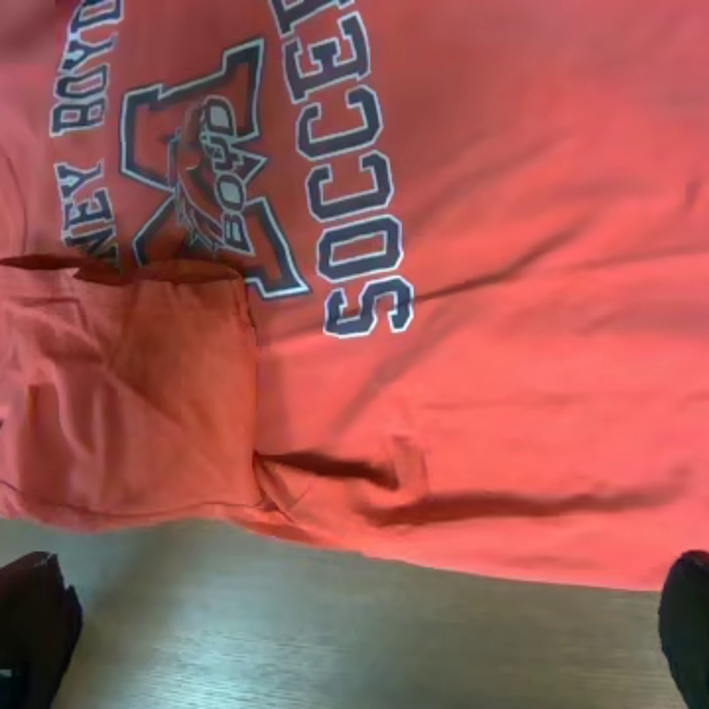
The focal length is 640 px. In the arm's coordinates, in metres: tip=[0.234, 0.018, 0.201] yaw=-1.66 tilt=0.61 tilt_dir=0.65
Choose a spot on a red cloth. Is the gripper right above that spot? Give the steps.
Red cloth: pixel (599, 225)
Where the gripper would land: (564, 439)
Error right in the image: about 0.014 m
Error up in the image: about 0.092 m
Image right, in the arm's axes = (cos(yaw), sin(yaw)) = (cos(-1.66), sin(-1.66)) = (-0.089, -0.996)
Image up, in the arm's axes = (-sin(yaw), cos(yaw)) = (0.996, -0.089)
Move = error right * image right + error up * image up = 0.014 * (-0.089, -0.996) + 0.092 * (0.996, -0.089) = (0.090, -0.022) m
Target = tip + move = (0.234, 0.018) + (0.090, -0.022) = (0.324, -0.004) m
Distance to move = sqrt(0.090^2 + (-0.022)^2) = 0.093 m
Lined up (within 0.02 m)? 0.093 >= 0.02, so no
